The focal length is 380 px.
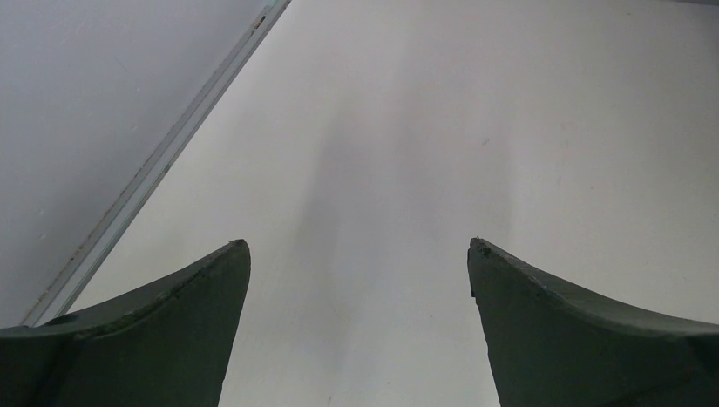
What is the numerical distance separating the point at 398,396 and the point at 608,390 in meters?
0.156

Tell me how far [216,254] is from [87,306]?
0.188 m

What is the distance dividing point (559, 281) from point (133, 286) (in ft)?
0.847

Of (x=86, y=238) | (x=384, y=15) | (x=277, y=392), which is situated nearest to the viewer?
(x=277, y=392)

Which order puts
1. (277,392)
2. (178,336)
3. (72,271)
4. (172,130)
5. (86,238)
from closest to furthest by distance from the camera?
1. (178,336)
2. (277,392)
3. (72,271)
4. (86,238)
5. (172,130)

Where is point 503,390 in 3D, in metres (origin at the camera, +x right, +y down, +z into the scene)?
(0.045, 0.059, 0.116)

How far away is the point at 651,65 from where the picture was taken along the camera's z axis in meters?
0.337

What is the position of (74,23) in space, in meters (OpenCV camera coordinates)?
(-0.211, -0.133, 0.276)

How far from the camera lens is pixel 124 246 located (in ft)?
0.886

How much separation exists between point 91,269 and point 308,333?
0.581ft

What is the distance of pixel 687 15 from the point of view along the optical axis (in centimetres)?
37.4

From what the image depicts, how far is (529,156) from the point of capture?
11.38 inches

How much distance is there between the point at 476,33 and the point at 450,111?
0.390 ft

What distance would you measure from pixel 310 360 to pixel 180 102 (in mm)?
302

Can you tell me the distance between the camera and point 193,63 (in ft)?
1.299

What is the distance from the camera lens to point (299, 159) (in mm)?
303

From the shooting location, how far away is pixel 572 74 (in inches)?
13.28

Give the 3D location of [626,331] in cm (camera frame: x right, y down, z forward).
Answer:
(4.6, 2.2, 6.3)

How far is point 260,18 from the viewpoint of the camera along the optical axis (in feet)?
1.558

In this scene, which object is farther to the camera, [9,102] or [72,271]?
[72,271]

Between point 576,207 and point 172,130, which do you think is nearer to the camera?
point 576,207

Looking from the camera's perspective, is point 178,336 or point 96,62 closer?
point 178,336

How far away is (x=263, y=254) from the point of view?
0.258 meters
